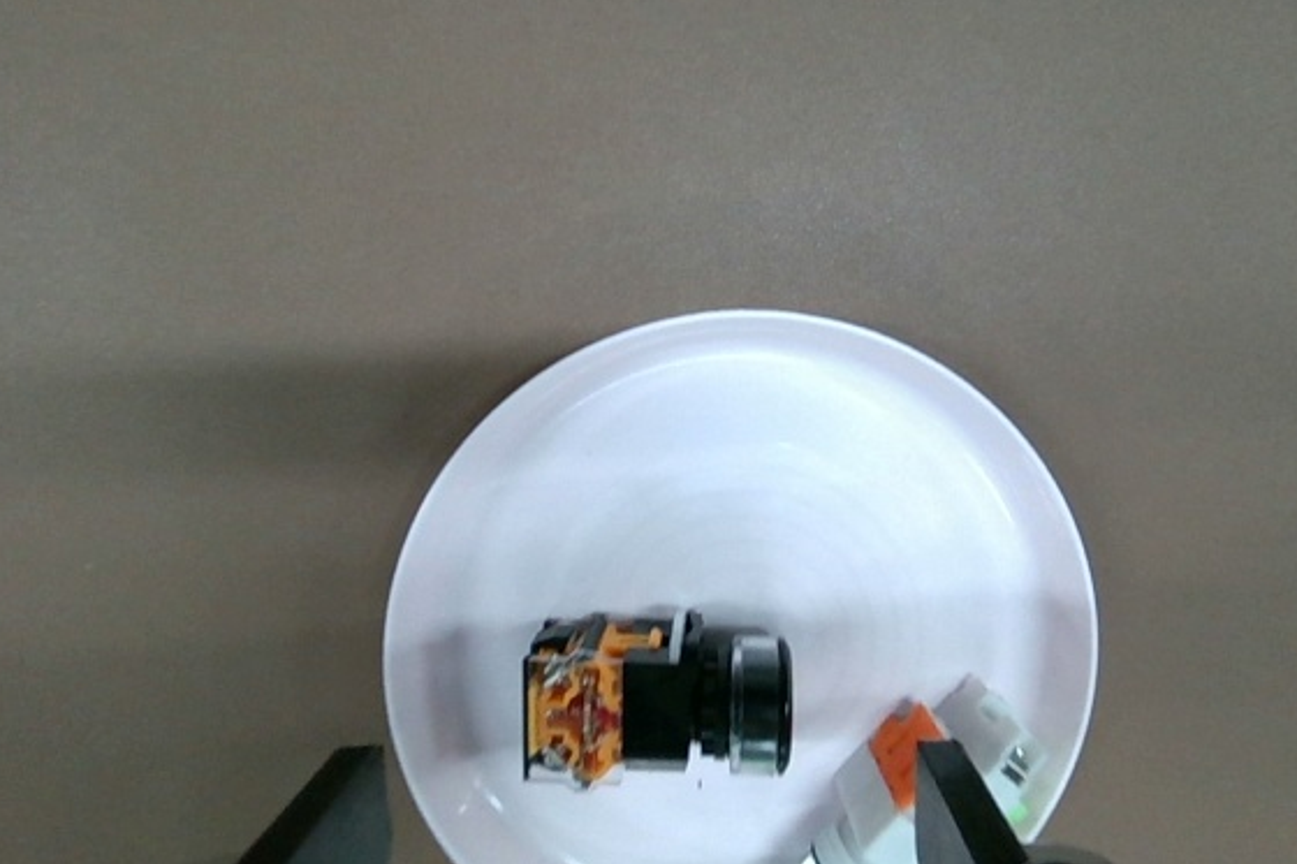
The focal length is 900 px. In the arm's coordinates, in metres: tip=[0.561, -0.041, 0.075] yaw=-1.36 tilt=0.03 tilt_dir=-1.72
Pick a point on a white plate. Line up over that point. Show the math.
White plate: at (779, 473)
Going straight down, the gripper lands at: (655, 645)
Error right in the image ≈ 0.033 m
Error up in the image ≈ 0.038 m
Image right, in the arm's axes = (cos(yaw), sin(yaw)) = (cos(-1.36), sin(-1.36)) = (0.209, -0.978)
Image up, in the arm's axes = (-sin(yaw), cos(yaw)) = (0.978, 0.209)
Move = error right × image right + error up × image up = 0.033 × (0.209, -0.978) + 0.038 × (0.978, 0.209) = (0.044, -0.024) m
Target = tip + move = (0.561, -0.041) + (0.044, -0.024) = (0.605, -0.065) m
Length of the move = √(0.044² + (-0.024)²) = 0.050 m
Lined up already (within 0.02 m)? 0.050 ≥ 0.02, so no
